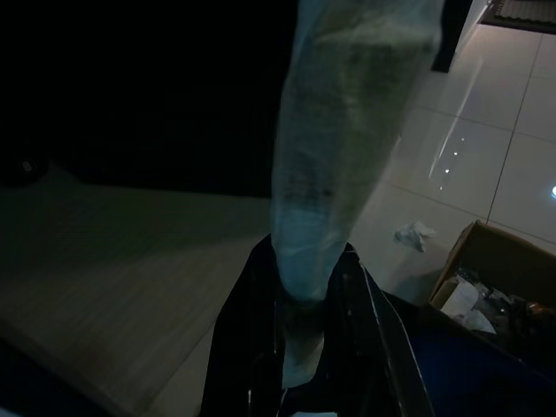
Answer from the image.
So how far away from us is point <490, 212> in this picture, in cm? 101.7 centimetres
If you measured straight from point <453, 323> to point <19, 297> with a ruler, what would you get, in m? 1.010 metres
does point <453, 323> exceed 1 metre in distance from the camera no
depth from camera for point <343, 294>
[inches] 2.8 inches
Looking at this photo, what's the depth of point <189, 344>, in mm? 794 millimetres
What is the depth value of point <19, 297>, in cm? 88.0 centimetres
